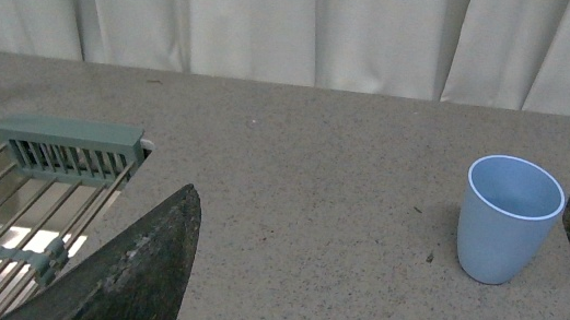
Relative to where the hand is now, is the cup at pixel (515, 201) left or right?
Right
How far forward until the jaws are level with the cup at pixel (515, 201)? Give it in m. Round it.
0.23 m
